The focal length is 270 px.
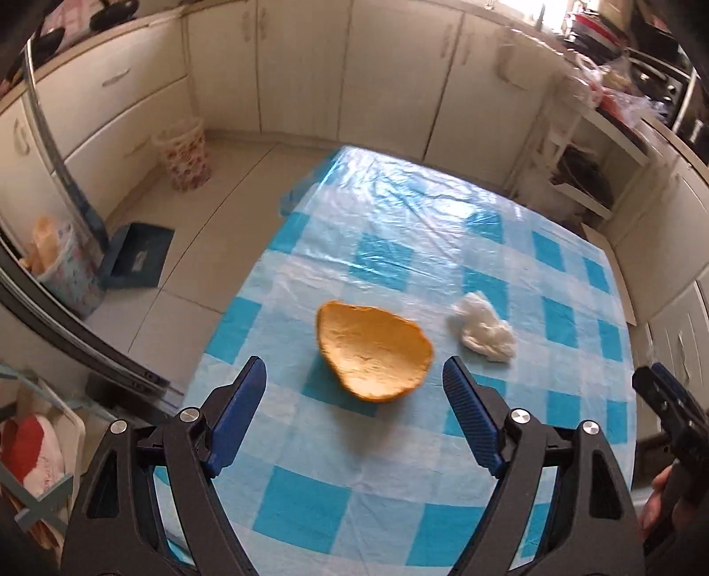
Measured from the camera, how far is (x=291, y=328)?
8.29 inches

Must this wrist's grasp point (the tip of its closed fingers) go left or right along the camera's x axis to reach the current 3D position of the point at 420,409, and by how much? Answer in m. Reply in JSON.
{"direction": "right", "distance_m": 0.051}

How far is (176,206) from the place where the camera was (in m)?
0.858

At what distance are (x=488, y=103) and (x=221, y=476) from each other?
1127 mm

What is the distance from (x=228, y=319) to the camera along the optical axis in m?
0.207

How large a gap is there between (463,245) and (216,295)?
0.645 metres

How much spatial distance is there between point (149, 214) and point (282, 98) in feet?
2.342

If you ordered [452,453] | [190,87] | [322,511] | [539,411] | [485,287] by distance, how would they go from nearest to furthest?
[322,511], [452,453], [539,411], [485,287], [190,87]

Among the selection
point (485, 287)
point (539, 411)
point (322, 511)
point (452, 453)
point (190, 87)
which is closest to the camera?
point (322, 511)

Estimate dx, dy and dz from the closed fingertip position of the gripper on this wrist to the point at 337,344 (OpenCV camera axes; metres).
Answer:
(-0.011, 0.007, 0.068)

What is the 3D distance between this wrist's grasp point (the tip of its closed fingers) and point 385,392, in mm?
55

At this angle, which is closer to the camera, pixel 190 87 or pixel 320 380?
pixel 320 380

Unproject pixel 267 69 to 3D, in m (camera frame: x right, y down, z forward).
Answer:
(-0.340, -0.869, 0.789)

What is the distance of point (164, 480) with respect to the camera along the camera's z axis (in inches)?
4.92

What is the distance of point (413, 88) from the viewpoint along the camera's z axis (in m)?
0.765

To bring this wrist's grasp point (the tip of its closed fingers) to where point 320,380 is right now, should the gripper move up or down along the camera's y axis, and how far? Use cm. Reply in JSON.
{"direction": "down", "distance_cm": 3.3}

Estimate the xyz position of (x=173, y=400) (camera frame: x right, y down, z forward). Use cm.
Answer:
(-43.9, 27.6, 52.2)

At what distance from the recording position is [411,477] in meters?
0.157

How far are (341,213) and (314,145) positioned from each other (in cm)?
97.5

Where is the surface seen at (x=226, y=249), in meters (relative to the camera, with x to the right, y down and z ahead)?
(-0.390, -0.118, 0.772)

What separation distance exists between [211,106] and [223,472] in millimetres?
1397

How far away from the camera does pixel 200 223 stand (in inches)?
32.47

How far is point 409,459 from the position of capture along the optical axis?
16.5 centimetres

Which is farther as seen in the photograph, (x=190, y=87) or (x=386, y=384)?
(x=190, y=87)

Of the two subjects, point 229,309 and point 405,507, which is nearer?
point 405,507

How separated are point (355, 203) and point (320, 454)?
25.1 centimetres

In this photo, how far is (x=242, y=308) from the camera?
0.214 metres
